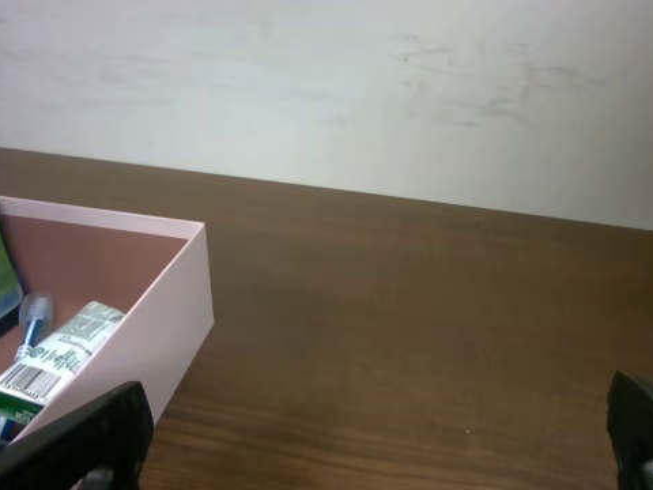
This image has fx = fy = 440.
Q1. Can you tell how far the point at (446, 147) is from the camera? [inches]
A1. 22.7 in or so.

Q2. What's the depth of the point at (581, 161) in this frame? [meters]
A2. The depth is 0.549 m.

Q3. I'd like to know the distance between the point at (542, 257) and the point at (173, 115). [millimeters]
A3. They're about 516 mm apart.

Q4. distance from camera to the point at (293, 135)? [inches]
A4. 23.9 in, roughly.

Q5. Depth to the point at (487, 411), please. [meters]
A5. Close to 0.301 m.

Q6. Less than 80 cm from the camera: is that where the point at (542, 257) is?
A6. Yes

